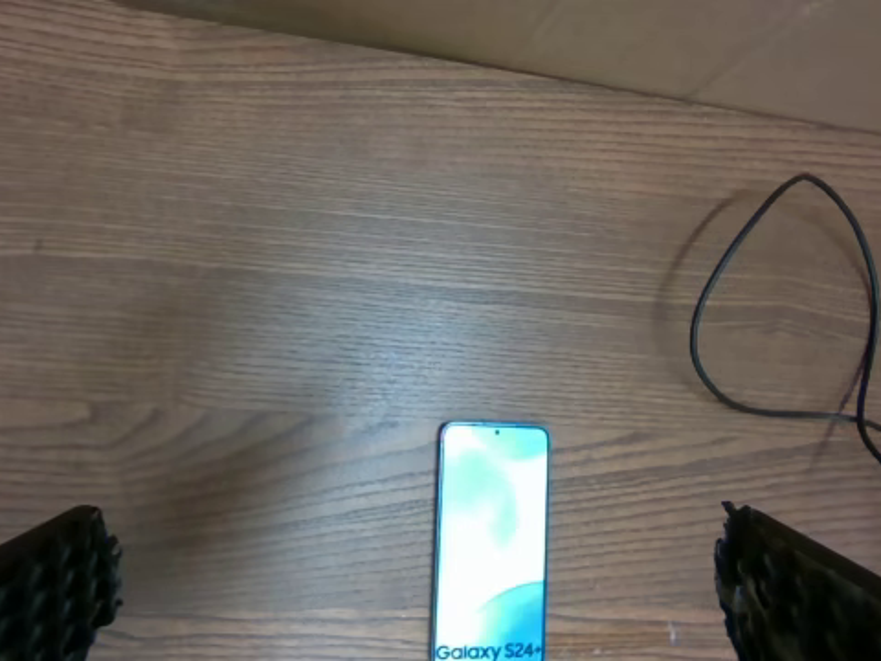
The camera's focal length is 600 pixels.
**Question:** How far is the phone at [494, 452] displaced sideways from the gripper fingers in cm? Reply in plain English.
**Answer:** Looks like 6.2 cm right.

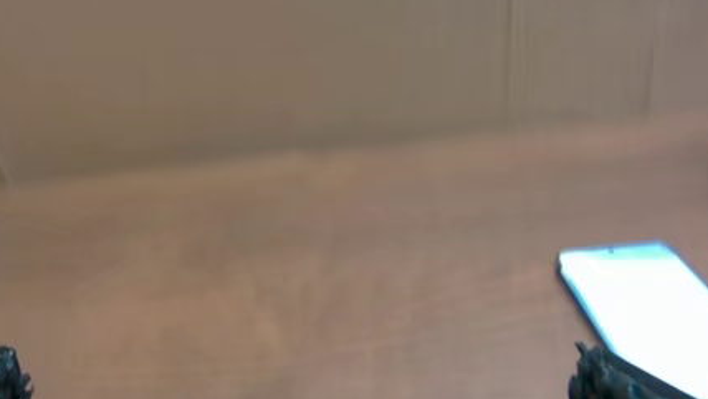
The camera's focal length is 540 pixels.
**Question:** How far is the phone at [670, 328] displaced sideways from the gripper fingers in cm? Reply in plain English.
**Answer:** Looks like 22.4 cm right.

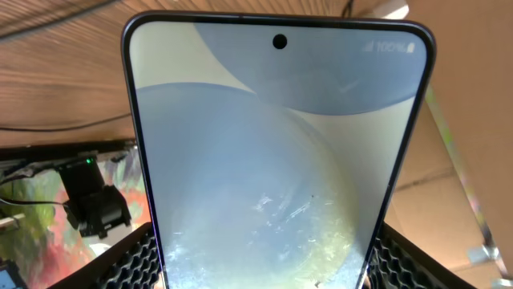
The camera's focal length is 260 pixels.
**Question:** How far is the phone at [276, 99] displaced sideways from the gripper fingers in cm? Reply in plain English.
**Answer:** Looks like 0.6 cm right.

